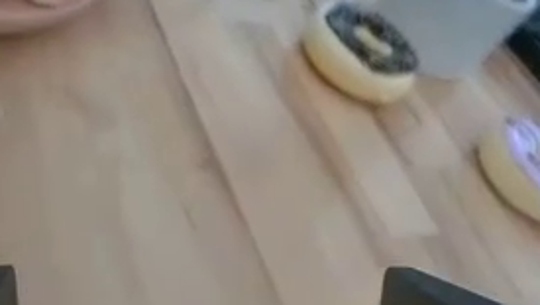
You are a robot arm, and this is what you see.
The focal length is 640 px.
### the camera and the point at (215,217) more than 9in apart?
yes

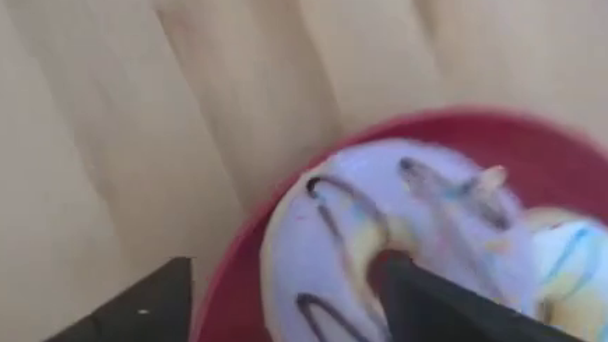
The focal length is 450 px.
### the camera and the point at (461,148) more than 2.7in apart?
yes

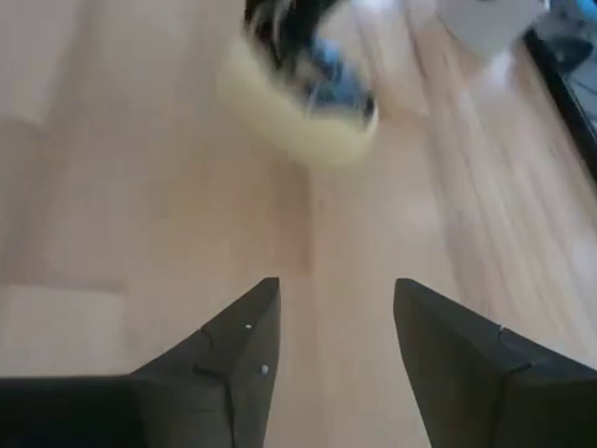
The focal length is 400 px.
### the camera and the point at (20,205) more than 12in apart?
no

